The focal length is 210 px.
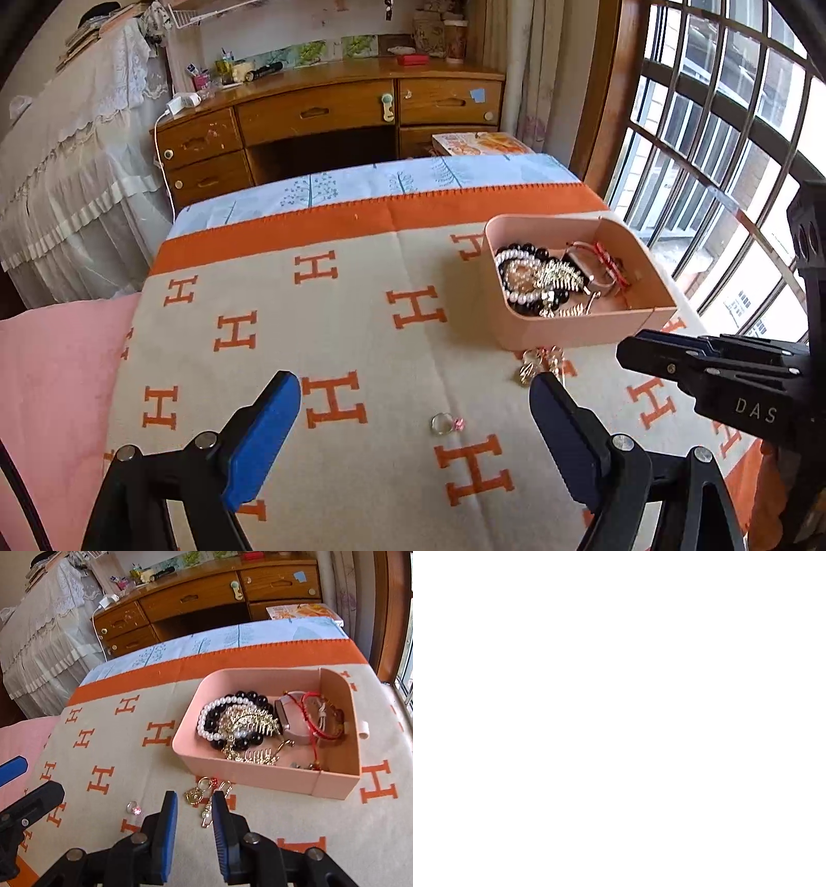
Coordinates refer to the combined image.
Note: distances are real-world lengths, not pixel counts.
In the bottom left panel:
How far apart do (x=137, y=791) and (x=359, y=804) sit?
0.252 metres

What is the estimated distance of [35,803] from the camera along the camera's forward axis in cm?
9.6

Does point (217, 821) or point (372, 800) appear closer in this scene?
point (217, 821)

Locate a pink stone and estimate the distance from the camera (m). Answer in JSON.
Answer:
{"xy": [133, 808], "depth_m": 0.225}

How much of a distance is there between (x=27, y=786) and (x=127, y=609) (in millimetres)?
953

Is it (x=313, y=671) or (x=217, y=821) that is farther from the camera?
(x=313, y=671)

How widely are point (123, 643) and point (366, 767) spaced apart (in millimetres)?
1248

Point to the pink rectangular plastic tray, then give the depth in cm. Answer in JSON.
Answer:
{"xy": [266, 777], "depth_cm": 18.0}

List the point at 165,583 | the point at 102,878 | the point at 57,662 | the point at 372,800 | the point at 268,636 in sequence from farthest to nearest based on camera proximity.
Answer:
the point at 57,662 > the point at 165,583 > the point at 268,636 > the point at 372,800 > the point at 102,878

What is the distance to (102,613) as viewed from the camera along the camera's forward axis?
974mm

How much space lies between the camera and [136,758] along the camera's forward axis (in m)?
0.278

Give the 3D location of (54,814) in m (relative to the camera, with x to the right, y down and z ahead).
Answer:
(-0.248, 0.151, 0.256)

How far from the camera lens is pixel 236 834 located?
7.9 centimetres

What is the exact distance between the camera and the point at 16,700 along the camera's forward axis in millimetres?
1628

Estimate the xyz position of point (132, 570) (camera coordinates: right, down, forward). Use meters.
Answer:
(-0.488, -1.056, 1.161)

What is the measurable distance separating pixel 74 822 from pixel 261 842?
0.933 feet

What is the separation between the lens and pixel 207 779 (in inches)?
8.84

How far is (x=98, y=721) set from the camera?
0.371m

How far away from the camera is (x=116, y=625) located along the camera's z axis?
3.387 ft
